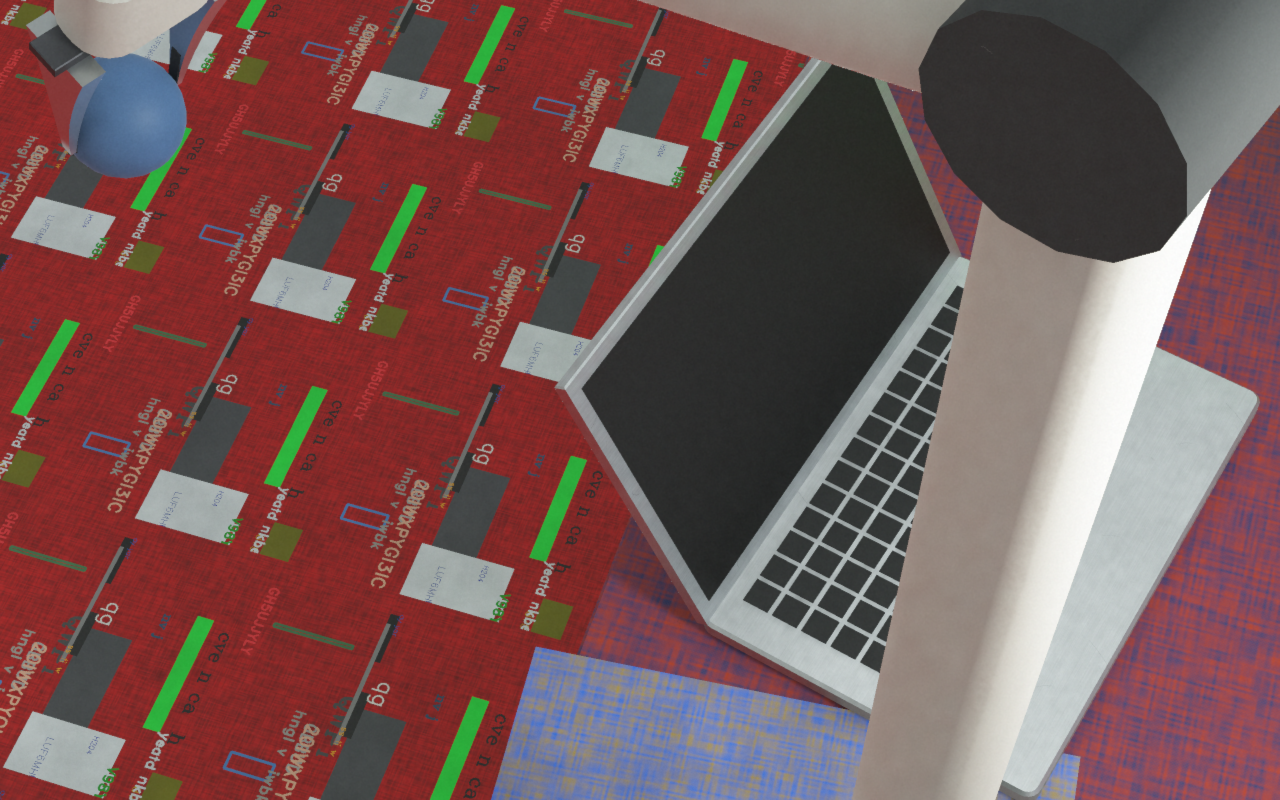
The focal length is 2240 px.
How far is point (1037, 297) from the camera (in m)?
0.62
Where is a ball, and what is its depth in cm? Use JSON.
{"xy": [131, 119], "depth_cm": 99.3}
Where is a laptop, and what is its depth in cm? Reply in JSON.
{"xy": [830, 411], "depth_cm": 133.1}
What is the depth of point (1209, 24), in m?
0.53
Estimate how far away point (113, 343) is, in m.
2.38
